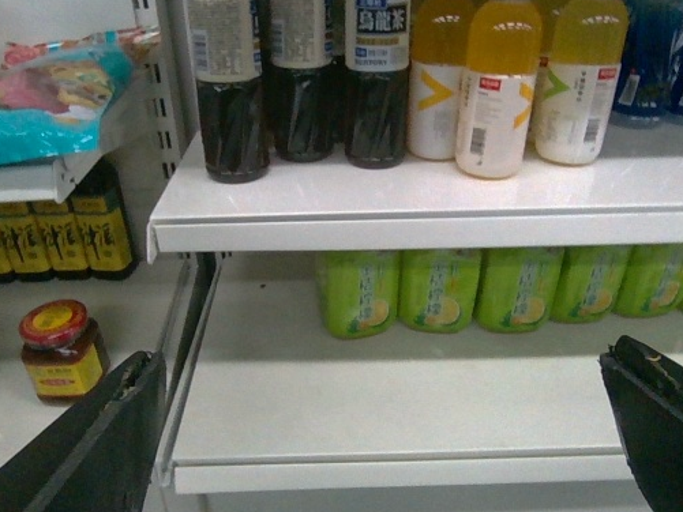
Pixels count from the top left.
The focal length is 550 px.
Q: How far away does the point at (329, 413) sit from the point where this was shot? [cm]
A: about 63.6 centimeters
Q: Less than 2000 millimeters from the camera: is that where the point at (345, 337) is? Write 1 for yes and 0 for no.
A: 1
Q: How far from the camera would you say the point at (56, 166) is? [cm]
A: about 44.6 centimeters
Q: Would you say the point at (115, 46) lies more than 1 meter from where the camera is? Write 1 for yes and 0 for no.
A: 0
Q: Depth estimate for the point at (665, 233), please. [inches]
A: about 19.6 inches
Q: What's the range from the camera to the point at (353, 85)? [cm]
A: about 52.9 centimeters
